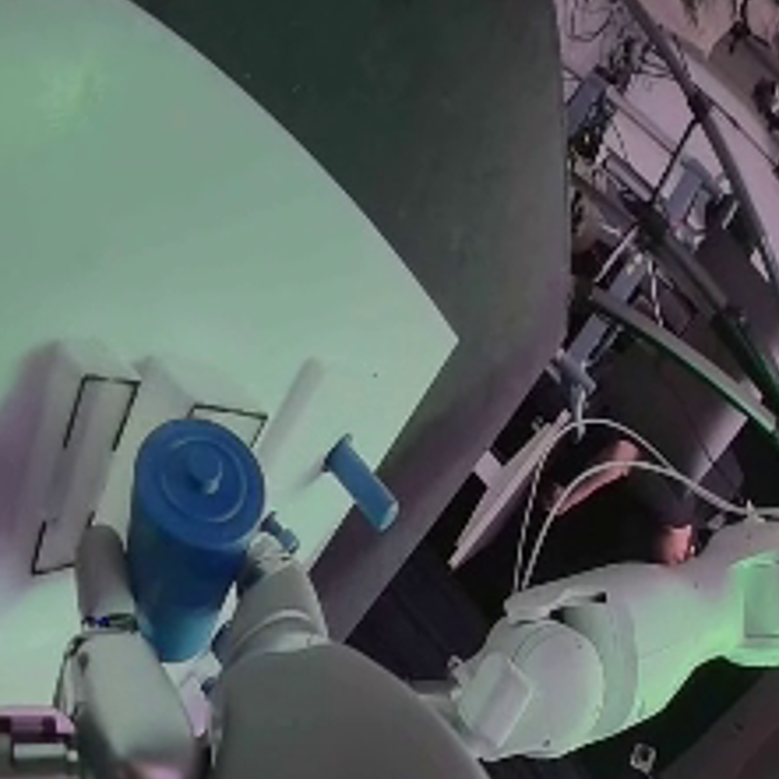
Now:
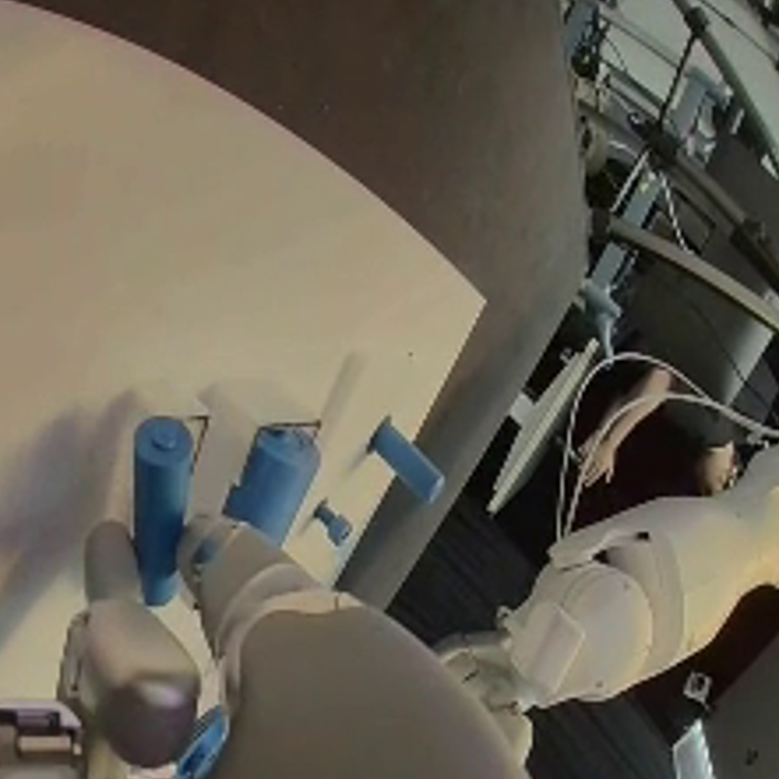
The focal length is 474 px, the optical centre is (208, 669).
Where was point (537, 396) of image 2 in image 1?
[505, 459]
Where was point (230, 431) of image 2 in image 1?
[163, 403]
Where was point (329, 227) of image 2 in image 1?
[295, 217]
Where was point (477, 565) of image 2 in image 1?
[433, 616]
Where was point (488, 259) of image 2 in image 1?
[464, 297]
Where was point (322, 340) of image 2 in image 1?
[280, 337]
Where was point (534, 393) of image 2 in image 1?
[501, 455]
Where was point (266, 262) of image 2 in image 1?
[222, 238]
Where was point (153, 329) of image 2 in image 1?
[92, 283]
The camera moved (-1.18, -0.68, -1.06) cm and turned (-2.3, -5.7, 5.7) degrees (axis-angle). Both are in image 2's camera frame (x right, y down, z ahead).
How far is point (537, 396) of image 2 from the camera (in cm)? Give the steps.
Match in image 1: (505, 459)
Lens distortion: too large to triangulate
Estimated depth ≈ 126.8 cm
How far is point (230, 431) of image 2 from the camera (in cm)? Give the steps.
Match in image 1: (163, 403)
Lens distortion: too large to triangulate
Estimated depth ≈ 13.3 cm
